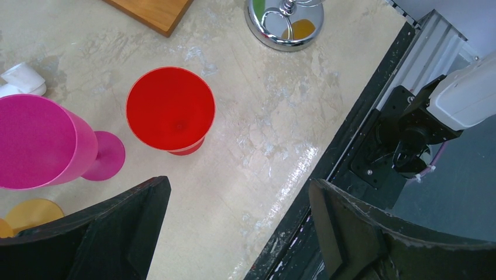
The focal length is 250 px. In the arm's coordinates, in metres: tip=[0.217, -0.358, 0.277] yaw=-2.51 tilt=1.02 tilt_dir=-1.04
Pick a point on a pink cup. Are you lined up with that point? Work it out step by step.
Pink cup: pixel (54, 151)
Going straight down, the gripper lands at: (217, 185)
Error right in the picture ≈ -0.196 m
Error up in the picture ≈ 0.037 m
Picture right, in the arm's axes = (cos(yaw), sin(yaw)) = (cos(-2.51), sin(-2.51)) = (-0.807, -0.590)
Picture up, in the arm's axes = (-sin(yaw), cos(yaw)) = (0.590, -0.807)
Move = error right * picture right + error up * picture up = -0.196 * (-0.807, -0.590) + 0.037 * (0.590, -0.807) = (0.180, 0.086) m
New position = tip + move = (0.217, -0.358) + (0.180, 0.086) = (0.397, -0.272) m
Length of the move = sqrt(0.180^2 + 0.086^2) = 0.199 m
Lined up (within 0.02 m)? 0.199 >= 0.02, so no
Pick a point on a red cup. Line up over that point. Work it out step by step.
Red cup: pixel (171, 103)
Going straight down, the gripper lands at: (217, 185)
Error right in the picture ≈ -0.063 m
Error up in the picture ≈ 0.097 m
Picture right, in the arm's axes = (cos(yaw), sin(yaw)) = (cos(-2.51), sin(-2.51)) = (-0.807, -0.590)
Picture up, in the arm's axes = (-sin(yaw), cos(yaw)) = (0.590, -0.807)
Move = error right * picture right + error up * picture up = -0.063 * (-0.807, -0.590) + 0.097 * (0.590, -0.807) = (0.108, -0.041) m
New position = tip + move = (0.217, -0.358) + (0.108, -0.041) = (0.325, -0.399) m
Length of the move = sqrt(0.108^2 + (-0.041)^2) = 0.116 m
Lined up to begin with (within 0.02 m)? 0.116 >= 0.02, so no
